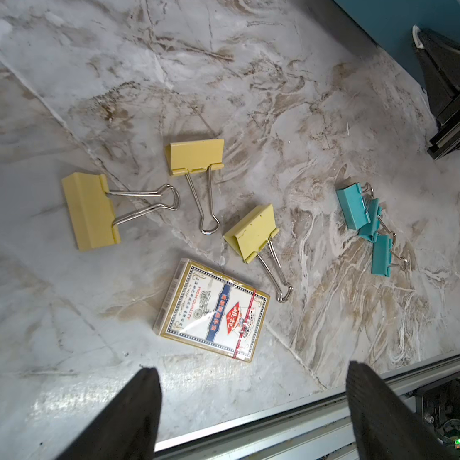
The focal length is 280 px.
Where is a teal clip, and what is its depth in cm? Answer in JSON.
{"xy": [349, 196], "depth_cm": 33.8}
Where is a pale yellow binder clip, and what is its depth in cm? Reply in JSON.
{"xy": [255, 228], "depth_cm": 26.3}
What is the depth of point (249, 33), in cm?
29.8
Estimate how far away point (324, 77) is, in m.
0.357
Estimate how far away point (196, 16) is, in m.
0.266
